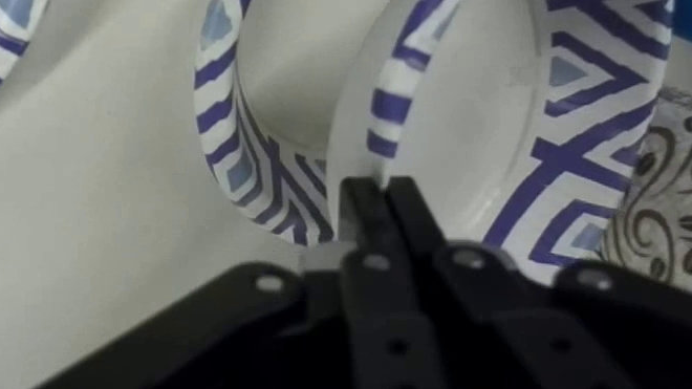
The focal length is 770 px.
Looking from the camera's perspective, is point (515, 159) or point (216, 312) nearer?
point (216, 312)

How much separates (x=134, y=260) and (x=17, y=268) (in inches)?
1.64

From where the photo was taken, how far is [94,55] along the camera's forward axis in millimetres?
225

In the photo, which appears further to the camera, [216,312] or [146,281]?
[146,281]

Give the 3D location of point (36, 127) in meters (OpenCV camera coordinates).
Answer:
(-0.096, -0.020, 0.228)

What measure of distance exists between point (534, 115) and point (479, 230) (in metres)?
0.041

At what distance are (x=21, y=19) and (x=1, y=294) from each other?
0.384ft

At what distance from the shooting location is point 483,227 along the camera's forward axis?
0.263 m

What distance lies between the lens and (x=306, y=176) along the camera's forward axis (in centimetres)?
26.9

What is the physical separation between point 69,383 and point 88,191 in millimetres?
164

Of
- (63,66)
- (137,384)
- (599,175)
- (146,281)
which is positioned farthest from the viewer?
(146,281)

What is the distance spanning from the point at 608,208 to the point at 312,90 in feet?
0.338

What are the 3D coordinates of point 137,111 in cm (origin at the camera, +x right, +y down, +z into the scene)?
(-6.8, -2.7, 24.3)

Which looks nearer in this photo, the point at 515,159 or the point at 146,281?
the point at 515,159

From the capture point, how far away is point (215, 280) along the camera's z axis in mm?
122

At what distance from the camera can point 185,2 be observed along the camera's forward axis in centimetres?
23.2

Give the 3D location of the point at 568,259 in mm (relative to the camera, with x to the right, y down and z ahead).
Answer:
(70, 20, 259)

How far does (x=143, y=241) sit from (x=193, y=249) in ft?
0.071

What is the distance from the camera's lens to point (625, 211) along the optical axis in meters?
0.278

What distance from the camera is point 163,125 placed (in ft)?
0.824

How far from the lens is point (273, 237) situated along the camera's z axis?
30.5 cm

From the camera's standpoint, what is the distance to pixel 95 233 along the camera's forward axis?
0.260m

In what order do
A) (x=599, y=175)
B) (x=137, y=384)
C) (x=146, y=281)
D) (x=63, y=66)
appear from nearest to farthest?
(x=137, y=384)
(x=63, y=66)
(x=599, y=175)
(x=146, y=281)
